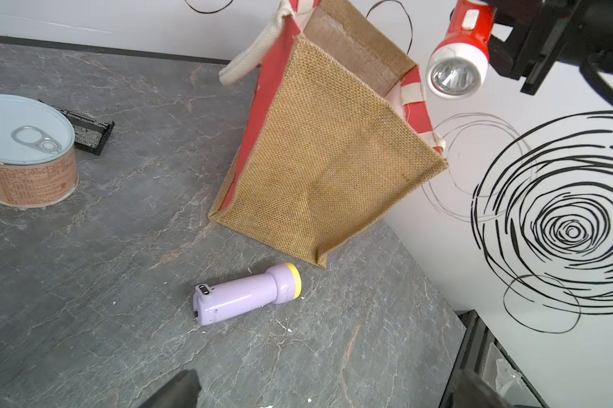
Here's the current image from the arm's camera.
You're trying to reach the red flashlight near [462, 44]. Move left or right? right
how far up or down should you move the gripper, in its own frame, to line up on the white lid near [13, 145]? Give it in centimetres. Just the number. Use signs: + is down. -3.9
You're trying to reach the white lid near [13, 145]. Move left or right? left
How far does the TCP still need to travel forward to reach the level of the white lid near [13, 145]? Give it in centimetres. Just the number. 17.6
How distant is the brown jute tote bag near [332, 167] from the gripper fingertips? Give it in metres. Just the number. 0.262
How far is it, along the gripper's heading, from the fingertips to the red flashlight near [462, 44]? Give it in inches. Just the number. 6.9
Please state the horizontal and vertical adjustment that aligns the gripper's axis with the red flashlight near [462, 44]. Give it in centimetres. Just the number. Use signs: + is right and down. 10.0, -10.8
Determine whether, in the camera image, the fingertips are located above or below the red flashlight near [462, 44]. below
